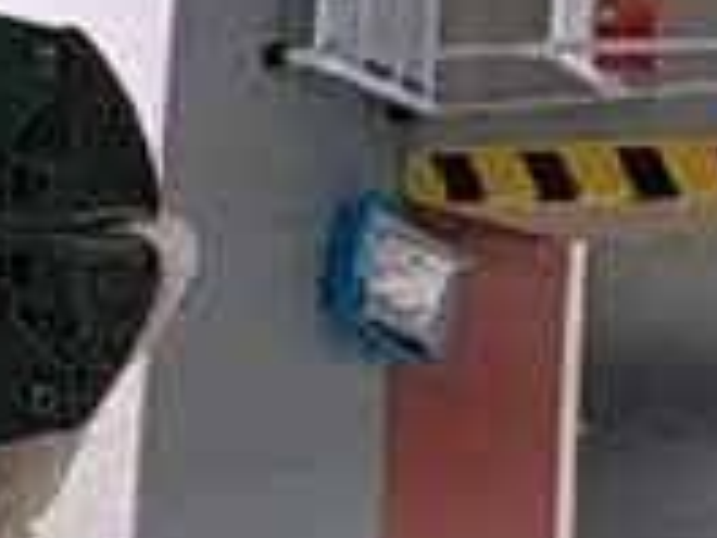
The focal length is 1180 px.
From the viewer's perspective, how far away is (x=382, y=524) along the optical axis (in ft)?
7.533

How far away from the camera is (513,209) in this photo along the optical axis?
2.285 meters

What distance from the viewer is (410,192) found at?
2.291m

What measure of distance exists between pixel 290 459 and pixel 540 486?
1.074 meters

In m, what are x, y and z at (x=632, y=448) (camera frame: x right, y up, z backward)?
(0.831, -0.541, -3.485)

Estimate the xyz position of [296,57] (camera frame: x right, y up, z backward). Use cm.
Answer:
(-9.2, 33.9, -190.7)

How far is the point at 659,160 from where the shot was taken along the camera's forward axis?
198.8 centimetres

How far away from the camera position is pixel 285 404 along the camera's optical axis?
6.571ft

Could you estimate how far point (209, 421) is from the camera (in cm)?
185.0

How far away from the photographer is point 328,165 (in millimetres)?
2090

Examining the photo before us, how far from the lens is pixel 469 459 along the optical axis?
2597 millimetres

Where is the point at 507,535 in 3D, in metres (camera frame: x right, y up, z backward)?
(0.358, -0.624, -2.764)

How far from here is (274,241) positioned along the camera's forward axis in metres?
1.971
